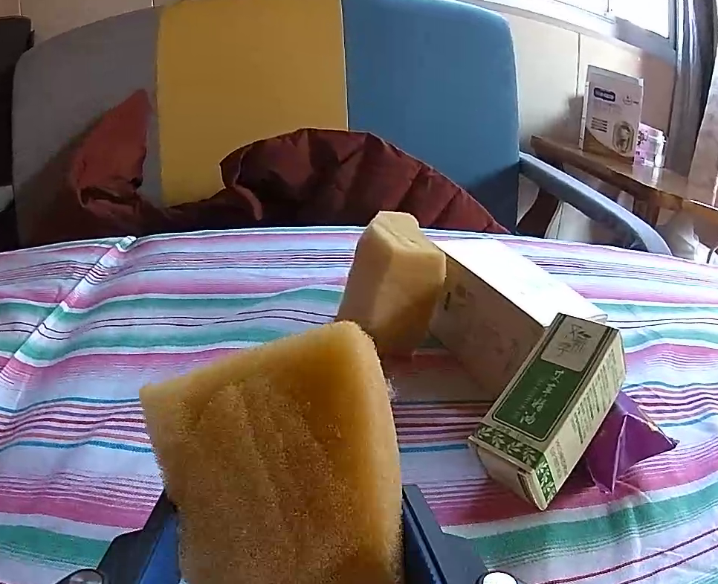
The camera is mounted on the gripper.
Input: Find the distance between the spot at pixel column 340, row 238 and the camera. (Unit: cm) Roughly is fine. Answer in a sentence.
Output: In this image, the depth of the spot at pixel column 340, row 238 is roughly 39 cm.
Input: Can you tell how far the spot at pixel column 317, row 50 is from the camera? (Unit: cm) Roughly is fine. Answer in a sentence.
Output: The camera is separated from the spot at pixel column 317, row 50 by 83 cm.
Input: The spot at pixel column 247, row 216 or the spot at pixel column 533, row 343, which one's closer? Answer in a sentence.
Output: Checking the spot at pixel column 533, row 343 against the spot at pixel column 247, row 216, the one with less depth is the spot at pixel column 533, row 343.
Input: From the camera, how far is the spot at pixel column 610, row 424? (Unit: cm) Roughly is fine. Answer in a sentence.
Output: The distance between the camera and the spot at pixel column 610, row 424 comes out to 16 cm.
